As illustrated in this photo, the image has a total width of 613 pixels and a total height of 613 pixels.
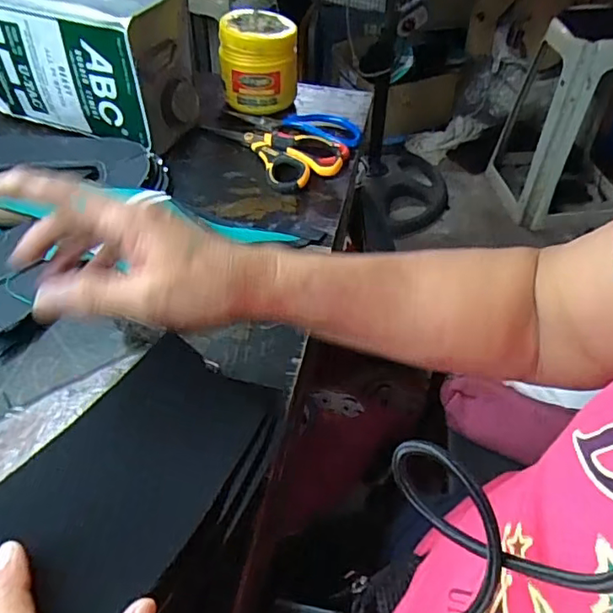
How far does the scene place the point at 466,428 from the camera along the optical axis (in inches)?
24.46

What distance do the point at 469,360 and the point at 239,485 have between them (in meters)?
0.16

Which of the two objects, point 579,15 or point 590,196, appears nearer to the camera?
point 579,15

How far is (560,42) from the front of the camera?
133.3 cm

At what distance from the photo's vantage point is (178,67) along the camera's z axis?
2.025 ft

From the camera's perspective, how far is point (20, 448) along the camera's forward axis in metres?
0.37

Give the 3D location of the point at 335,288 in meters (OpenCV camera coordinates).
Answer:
(0.017, -0.011, 0.328)

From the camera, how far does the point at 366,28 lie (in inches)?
83.27

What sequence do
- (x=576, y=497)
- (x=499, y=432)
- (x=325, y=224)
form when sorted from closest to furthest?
(x=576, y=497) < (x=325, y=224) < (x=499, y=432)

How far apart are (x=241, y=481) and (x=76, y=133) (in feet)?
1.60

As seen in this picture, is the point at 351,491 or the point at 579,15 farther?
the point at 579,15

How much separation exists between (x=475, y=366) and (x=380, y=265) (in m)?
0.10

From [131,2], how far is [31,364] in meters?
0.37

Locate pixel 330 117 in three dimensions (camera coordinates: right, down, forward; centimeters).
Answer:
(3.1, -23.7, 68.2)

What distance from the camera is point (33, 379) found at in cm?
42.7

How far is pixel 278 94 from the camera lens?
66.9 cm

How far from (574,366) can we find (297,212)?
0.31 meters

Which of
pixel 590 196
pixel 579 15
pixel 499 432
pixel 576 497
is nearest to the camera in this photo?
pixel 576 497

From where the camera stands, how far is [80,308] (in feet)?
0.99

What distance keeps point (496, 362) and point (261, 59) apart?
0.45 meters

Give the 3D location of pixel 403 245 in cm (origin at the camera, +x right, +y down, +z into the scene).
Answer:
(28.7, -18.0, 163.2)

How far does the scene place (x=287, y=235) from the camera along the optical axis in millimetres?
527

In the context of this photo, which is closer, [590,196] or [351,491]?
[351,491]
